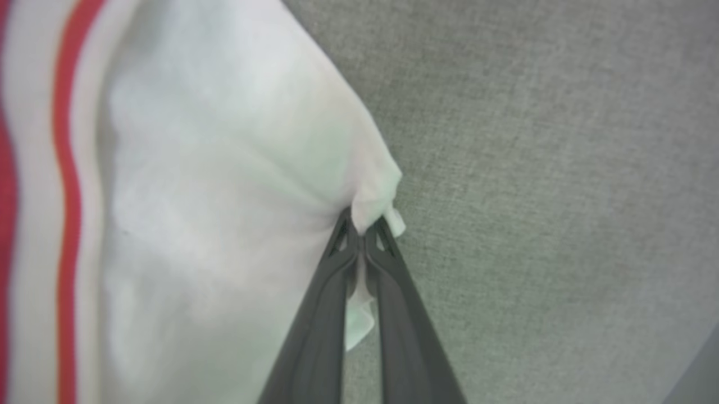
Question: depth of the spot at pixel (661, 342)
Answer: The depth is 120 mm.

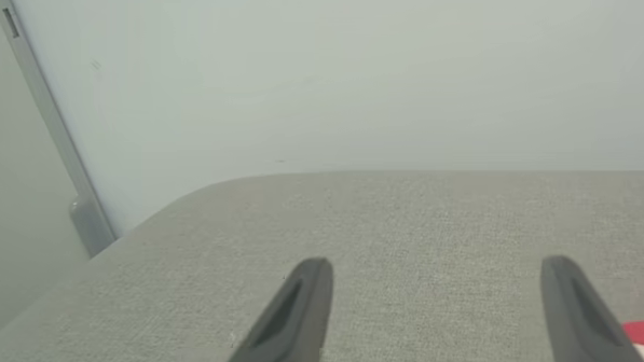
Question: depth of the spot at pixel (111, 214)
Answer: The depth is 981 mm.

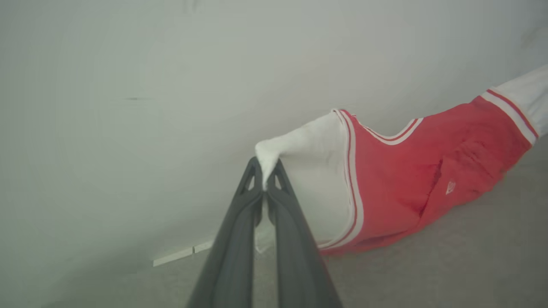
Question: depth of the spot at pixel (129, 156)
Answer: The depth is 325 mm.

